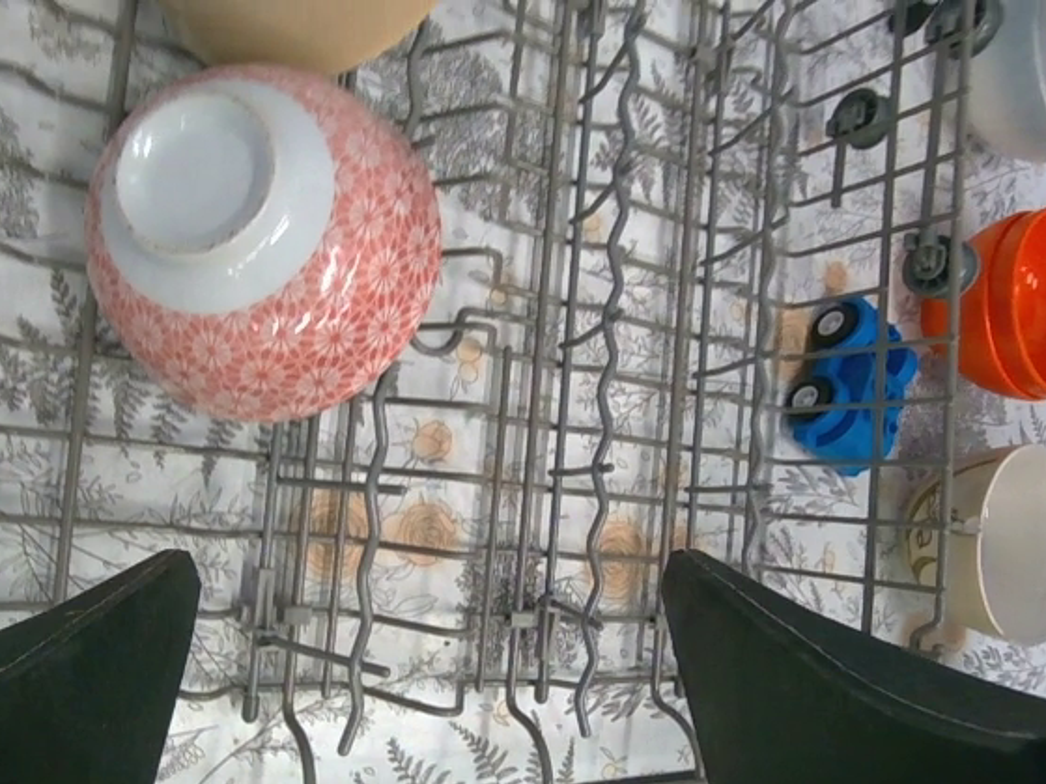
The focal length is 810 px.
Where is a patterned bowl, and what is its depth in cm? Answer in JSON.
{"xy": [264, 223], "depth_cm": 21.4}
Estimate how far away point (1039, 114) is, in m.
0.470
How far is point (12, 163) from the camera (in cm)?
26.8
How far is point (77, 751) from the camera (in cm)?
9.9
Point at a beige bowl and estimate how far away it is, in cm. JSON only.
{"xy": [1017, 527], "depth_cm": 48.7}
